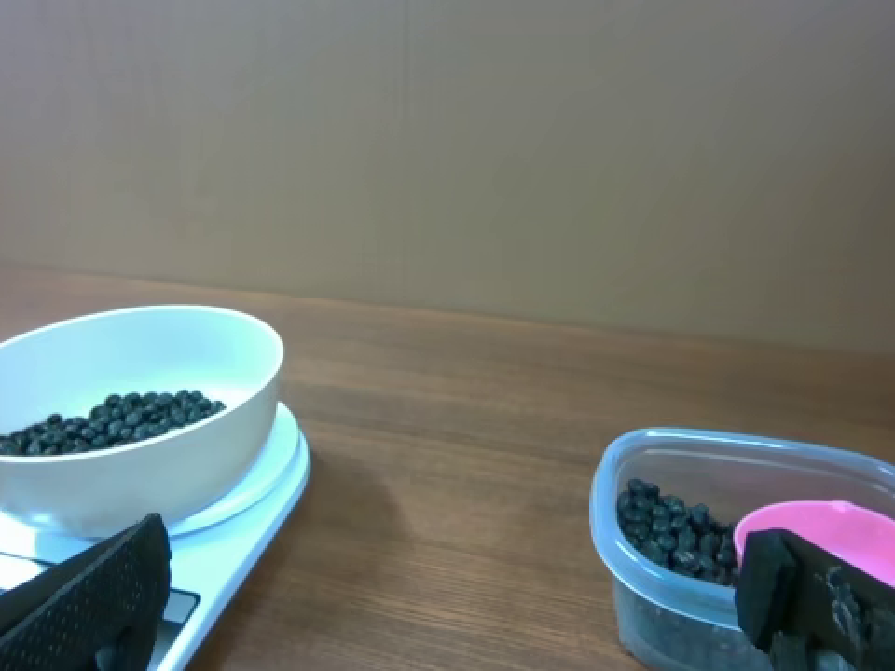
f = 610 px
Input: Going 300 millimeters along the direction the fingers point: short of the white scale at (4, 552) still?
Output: No.
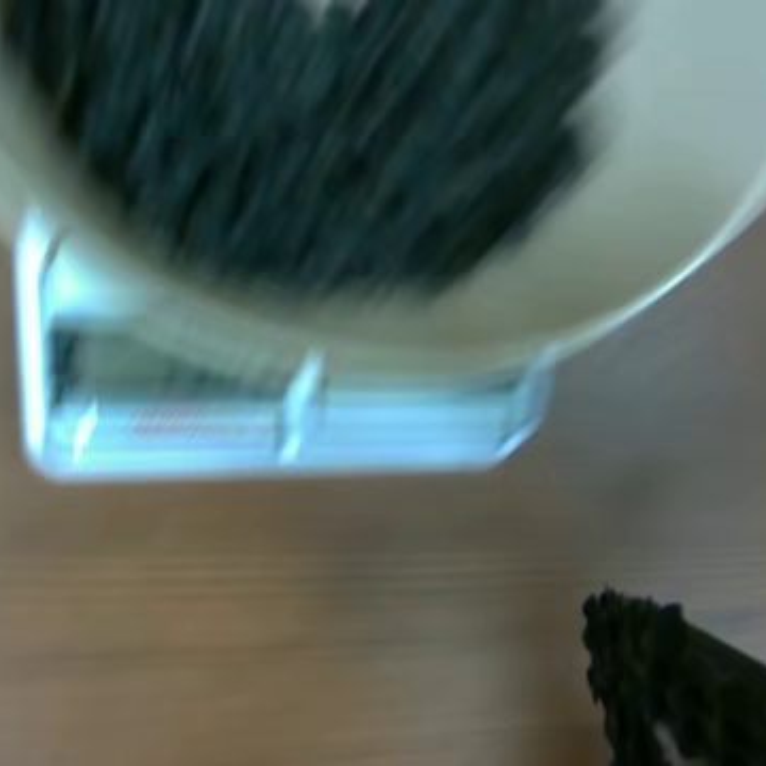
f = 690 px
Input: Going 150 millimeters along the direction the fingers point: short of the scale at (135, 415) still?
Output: No.
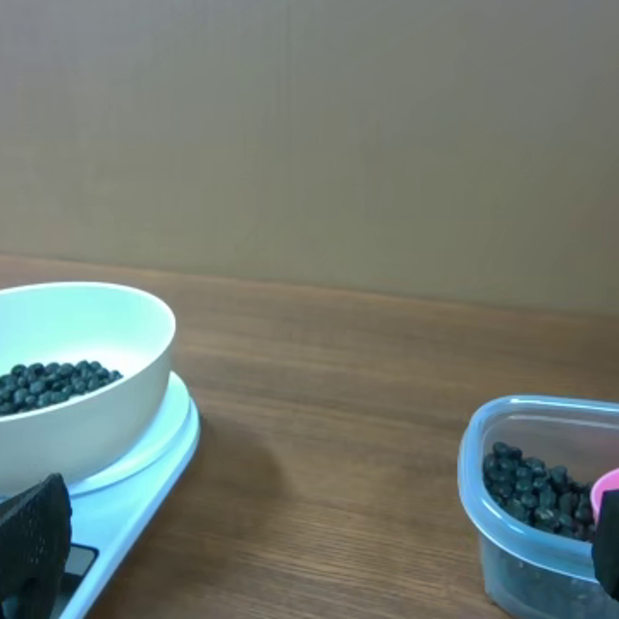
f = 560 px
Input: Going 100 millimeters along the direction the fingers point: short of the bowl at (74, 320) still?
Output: Yes.
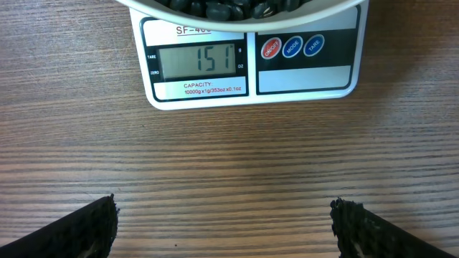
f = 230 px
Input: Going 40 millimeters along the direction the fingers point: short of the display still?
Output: Yes.
